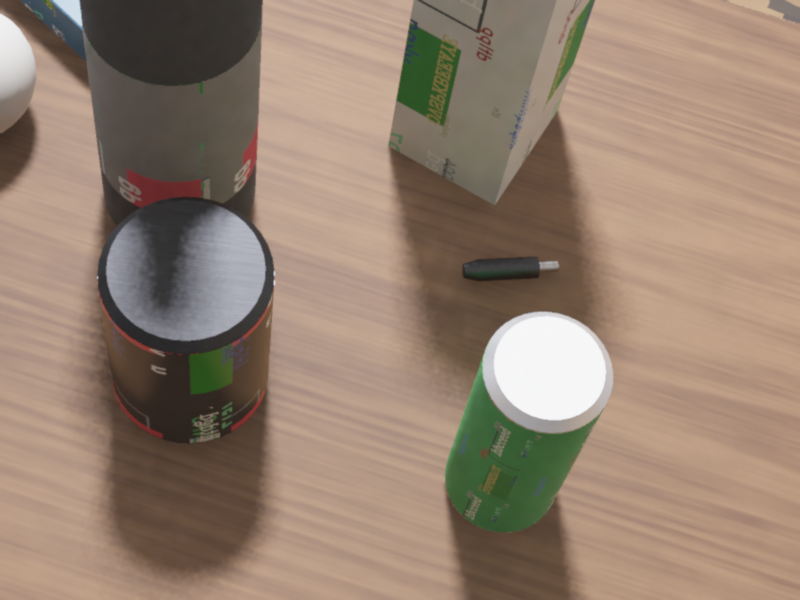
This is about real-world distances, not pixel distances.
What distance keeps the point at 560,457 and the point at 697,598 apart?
13.1 centimetres

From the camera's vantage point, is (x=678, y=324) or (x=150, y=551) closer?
(x=150, y=551)

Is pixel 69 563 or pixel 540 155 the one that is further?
pixel 540 155

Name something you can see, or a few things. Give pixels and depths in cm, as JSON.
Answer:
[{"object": "plug", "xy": [507, 268], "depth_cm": 82.0}]

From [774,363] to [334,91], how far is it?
0.27 meters

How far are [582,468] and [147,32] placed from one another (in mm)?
297

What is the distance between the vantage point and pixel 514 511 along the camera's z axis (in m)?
0.74

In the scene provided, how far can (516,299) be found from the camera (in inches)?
32.47

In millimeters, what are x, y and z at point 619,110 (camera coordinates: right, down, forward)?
(117, -101, 881)

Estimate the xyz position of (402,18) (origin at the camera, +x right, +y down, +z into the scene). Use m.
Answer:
(0.001, -0.152, 0.893)

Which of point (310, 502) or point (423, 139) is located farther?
point (423, 139)

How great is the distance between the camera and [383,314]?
81.4cm

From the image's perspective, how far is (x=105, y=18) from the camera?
0.66 m

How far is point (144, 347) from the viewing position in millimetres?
682

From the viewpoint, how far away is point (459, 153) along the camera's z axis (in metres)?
0.82

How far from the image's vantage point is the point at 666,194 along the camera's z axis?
860mm

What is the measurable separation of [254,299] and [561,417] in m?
0.14

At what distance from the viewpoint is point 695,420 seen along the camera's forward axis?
31.70 inches
